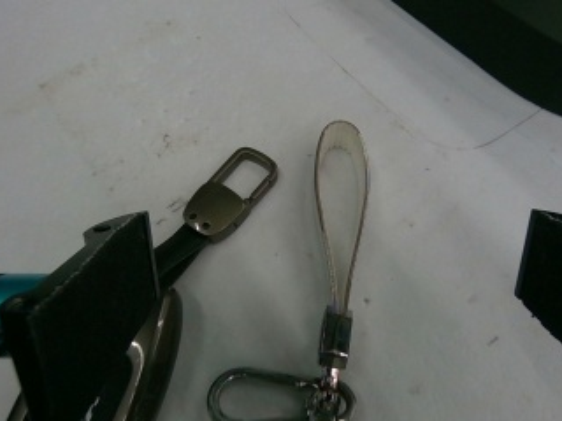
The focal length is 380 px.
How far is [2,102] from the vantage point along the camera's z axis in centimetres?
18.5

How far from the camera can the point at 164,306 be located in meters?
0.125

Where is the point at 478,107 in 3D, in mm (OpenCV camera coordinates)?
(90, -47, 169)

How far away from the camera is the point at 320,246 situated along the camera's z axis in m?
0.146

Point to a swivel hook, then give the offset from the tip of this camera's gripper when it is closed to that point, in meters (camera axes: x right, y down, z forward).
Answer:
(278, 395), offset (-0.014, 0.055, 0.013)

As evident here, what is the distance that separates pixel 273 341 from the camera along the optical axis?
133 mm

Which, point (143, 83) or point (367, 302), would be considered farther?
point (143, 83)

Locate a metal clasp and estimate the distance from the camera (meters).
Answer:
(225, 202), 0.147 meters

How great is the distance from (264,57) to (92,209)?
0.106 m

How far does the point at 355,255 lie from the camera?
0.138 m

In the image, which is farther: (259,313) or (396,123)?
(396,123)

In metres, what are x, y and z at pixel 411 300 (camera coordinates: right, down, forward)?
(0.047, 0.033, 0.136)

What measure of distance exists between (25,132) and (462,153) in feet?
0.638

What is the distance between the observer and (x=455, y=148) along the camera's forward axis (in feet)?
0.528

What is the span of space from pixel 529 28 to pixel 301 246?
0.130 metres

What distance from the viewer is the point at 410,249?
0.143m

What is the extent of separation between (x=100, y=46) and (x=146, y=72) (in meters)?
0.032

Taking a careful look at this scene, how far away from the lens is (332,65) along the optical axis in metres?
0.184

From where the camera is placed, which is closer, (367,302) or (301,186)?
(367,302)
